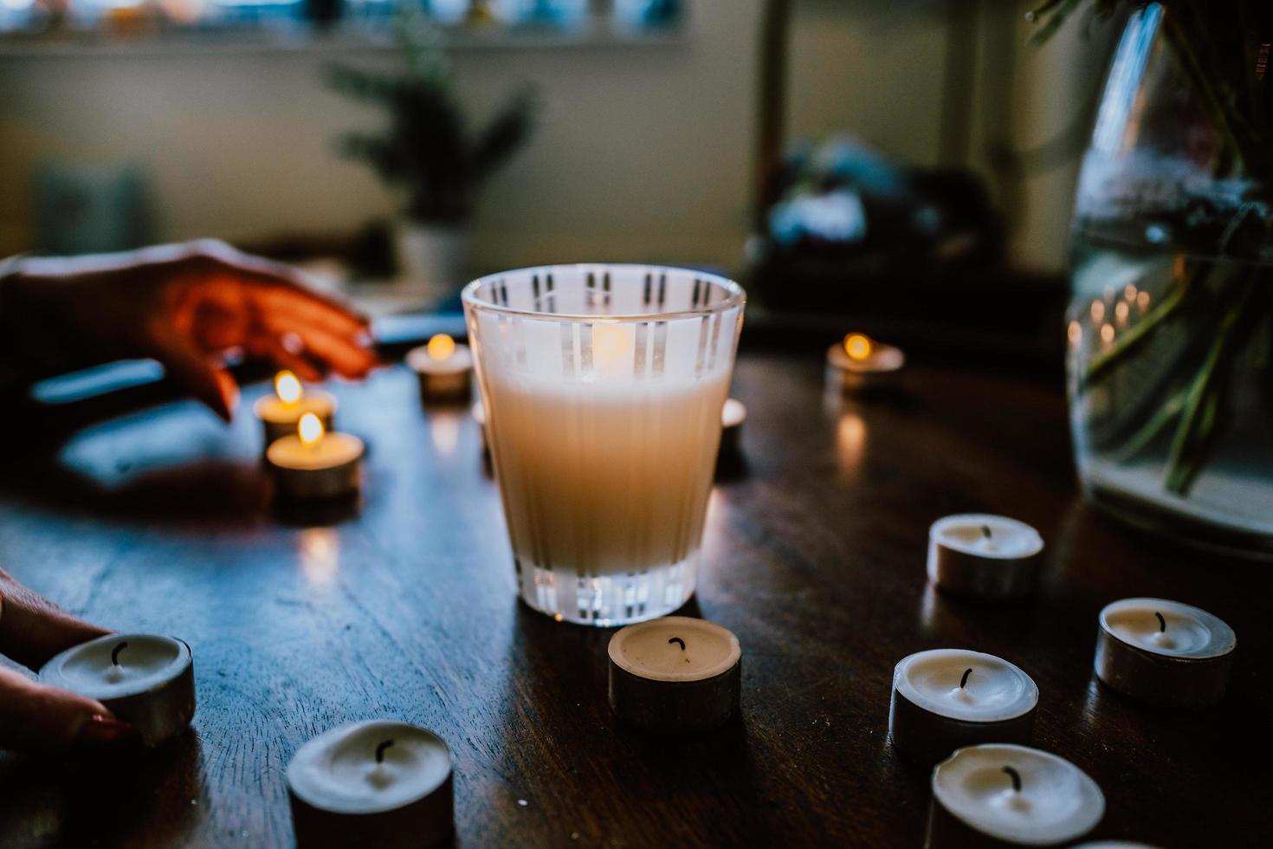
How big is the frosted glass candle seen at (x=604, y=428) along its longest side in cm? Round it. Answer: 10
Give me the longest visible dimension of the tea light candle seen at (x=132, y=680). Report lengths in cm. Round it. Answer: 4
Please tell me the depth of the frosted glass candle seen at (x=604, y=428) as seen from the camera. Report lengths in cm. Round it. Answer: 39
